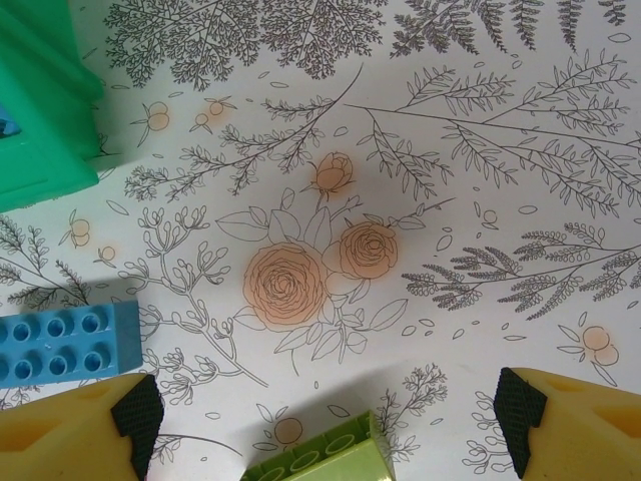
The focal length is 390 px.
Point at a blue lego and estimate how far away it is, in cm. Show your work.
Pixel: (64, 340)
Edges: (64, 308), (73, 380)
Apparent size = √((73 - 64)² + (380 - 308)²) = 73 px
Actual size ≈ 3.1 cm
Distance = focal length · actual size / apparent size = 390 · 3.1 / 73 = 16.6 cm
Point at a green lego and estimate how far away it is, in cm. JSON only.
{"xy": [330, 464], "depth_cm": 14.1}
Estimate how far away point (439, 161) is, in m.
0.18
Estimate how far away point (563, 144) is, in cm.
17.4
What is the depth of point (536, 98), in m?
0.18
